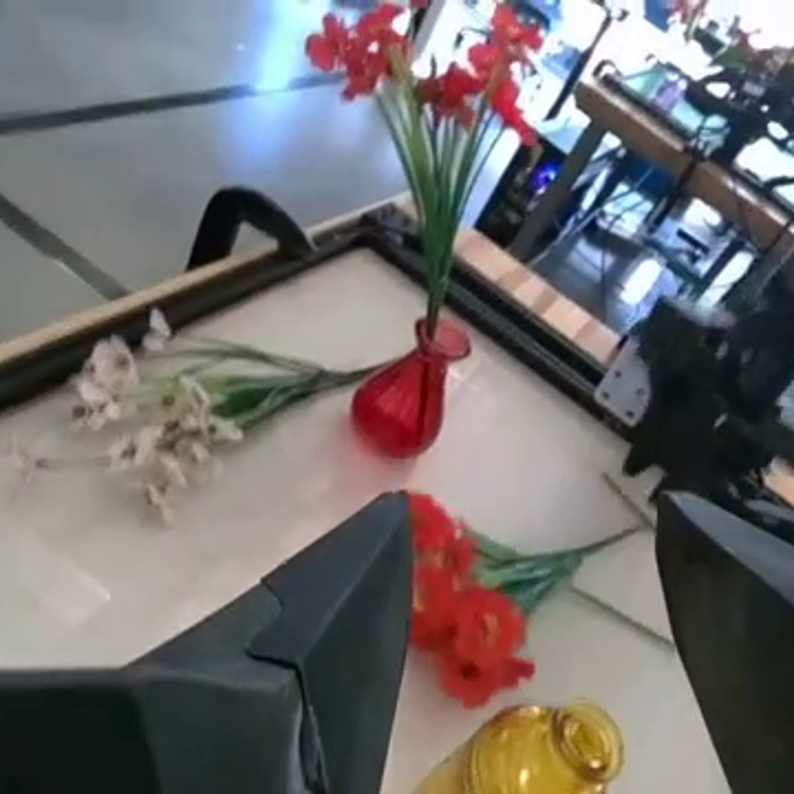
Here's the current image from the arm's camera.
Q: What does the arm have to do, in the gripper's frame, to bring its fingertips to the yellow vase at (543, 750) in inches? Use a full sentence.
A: For the jaws to reach the yellow vase at (543, 750), they need to travel 0.8in to the right, 7.2in down and 5.3in forward.
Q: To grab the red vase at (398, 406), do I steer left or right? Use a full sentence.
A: Relative to the gripper, the red vase at (398, 406) is on the left.
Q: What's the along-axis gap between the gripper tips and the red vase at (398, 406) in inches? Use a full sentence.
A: The fingertips would draw level with the red vase at (398, 406) after a forward move of 15.2in.
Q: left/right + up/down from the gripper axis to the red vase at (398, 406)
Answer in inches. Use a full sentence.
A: In the gripper's own frame, pointing the fingers straight at the red vase at (398, 406) calls for a shift of 2.5in to the left and 4.8in down.
